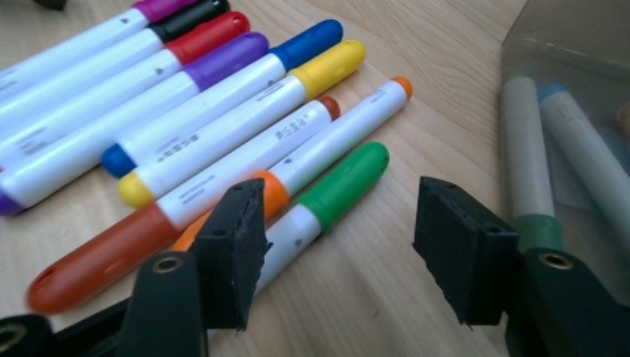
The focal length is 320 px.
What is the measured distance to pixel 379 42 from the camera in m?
0.19

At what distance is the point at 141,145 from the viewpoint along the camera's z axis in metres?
0.13

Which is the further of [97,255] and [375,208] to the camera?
[375,208]

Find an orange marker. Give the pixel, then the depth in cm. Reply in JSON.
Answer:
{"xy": [119, 247], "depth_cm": 10.8}

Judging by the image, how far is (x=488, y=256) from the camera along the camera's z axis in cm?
7.0

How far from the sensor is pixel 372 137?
0.16 m

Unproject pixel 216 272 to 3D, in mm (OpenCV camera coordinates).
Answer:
(-21, 20, 69)

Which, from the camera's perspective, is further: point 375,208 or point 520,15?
point 520,15

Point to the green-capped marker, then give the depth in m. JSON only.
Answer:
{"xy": [335, 188], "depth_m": 0.128}

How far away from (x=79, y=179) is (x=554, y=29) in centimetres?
27.9

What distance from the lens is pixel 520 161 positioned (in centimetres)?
14.6

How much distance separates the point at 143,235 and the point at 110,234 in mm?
10

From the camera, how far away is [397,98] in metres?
0.16

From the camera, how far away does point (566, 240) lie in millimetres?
143

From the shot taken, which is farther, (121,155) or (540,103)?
(540,103)

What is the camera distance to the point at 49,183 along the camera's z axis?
12.2cm

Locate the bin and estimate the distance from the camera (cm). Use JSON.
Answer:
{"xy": [565, 76], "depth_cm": 19.7}

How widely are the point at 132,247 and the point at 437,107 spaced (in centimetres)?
15.6

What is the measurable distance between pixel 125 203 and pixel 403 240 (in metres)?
0.11

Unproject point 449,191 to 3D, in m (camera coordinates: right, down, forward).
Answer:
(0.037, 0.003, 0.089)
